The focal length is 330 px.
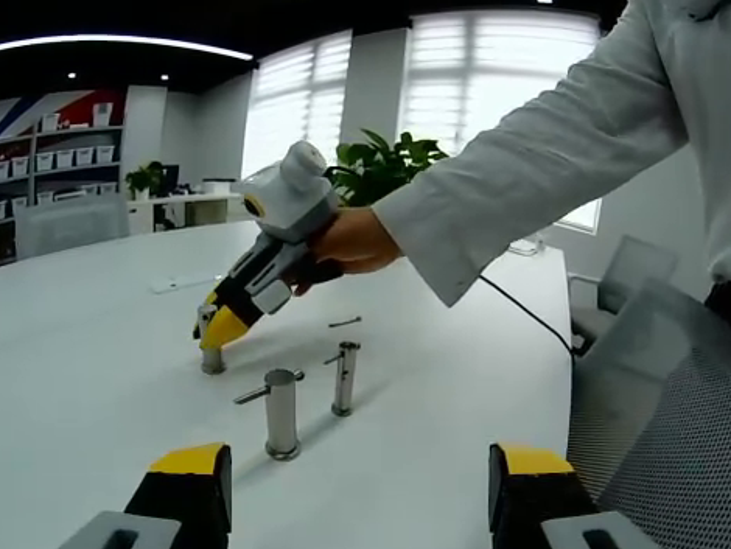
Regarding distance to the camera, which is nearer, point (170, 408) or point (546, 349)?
point (170, 408)

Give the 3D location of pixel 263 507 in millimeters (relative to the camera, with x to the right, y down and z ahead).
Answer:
(-60, 137, 152)

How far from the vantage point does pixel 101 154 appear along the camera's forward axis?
11.066ft

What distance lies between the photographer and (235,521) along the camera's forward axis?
5.39 inches

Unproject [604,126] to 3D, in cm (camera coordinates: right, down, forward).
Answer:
(23.0, -14.9, 23.2)

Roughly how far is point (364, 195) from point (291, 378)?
791 mm

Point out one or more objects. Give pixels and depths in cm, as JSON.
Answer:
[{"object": "cotter pin", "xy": [347, 322], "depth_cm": 42.9}, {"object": "cottered pins", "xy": [282, 412], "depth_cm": 18.6}]

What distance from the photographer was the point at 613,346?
0.313 metres

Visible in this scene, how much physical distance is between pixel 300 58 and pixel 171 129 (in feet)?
8.706

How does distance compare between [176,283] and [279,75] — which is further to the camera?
[279,75]

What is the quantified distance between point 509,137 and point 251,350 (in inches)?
13.23

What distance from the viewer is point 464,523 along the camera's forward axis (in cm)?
15.2

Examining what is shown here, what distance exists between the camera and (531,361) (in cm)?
36.9

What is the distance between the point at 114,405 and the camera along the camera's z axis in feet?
0.661

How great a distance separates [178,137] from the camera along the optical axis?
14.777ft

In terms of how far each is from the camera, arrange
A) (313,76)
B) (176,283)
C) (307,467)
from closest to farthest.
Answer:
(307,467) < (176,283) < (313,76)

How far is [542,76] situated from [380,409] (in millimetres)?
2707

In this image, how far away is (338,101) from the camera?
306.3 cm
